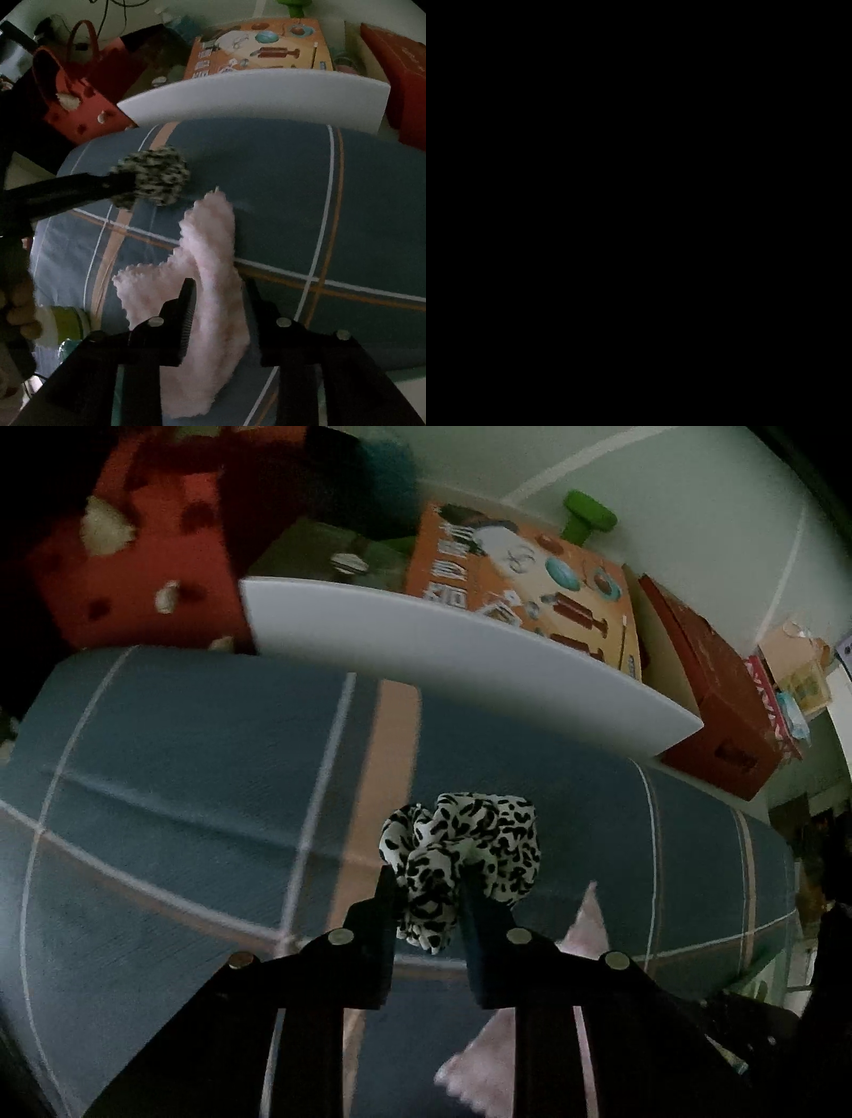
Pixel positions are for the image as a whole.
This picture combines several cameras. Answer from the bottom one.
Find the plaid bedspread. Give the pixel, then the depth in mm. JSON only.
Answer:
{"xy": [187, 772], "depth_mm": 148}

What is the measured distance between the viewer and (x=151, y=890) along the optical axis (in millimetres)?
121

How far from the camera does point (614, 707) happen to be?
229mm

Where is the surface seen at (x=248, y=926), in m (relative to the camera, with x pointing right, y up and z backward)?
(-0.085, -0.065, -0.132)

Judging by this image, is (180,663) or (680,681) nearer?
(180,663)

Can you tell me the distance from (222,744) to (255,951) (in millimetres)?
112

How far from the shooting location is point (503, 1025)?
0.466 ft

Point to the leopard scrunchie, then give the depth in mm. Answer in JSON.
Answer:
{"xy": [464, 847], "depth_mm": 114}

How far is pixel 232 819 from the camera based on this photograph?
0.482 feet

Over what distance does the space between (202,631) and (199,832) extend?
0.588 ft

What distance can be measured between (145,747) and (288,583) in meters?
0.137

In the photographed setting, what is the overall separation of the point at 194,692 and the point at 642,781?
337mm

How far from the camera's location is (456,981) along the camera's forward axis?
14.7cm

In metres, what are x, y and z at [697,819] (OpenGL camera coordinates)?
(0.261, -0.026, -0.234)

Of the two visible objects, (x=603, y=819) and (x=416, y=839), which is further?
(x=603, y=819)

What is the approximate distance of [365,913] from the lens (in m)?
0.089

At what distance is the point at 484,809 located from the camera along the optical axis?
132 mm

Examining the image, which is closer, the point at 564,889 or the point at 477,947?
the point at 477,947

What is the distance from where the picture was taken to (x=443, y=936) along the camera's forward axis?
0.108 meters
